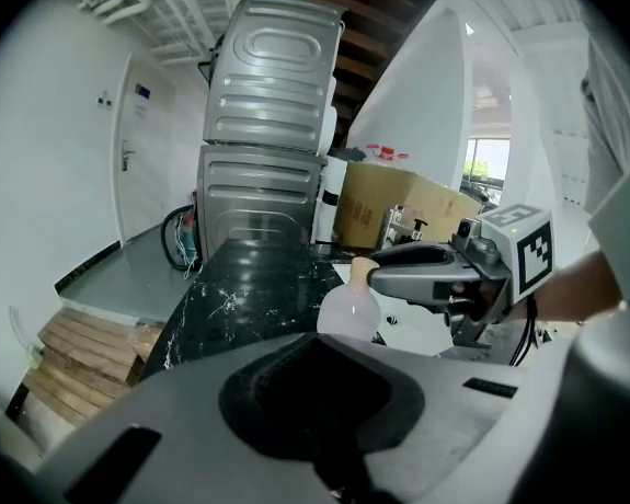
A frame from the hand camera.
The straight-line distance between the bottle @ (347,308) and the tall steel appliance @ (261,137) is 675 millimetres.
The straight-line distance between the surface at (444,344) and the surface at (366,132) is 2220 millimetres.
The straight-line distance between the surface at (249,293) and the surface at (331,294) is 138 millimetres.
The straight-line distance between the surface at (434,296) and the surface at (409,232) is 339 millimetres.
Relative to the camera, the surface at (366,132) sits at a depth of 1692 millimetres.
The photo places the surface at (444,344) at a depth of 196 millimetres.
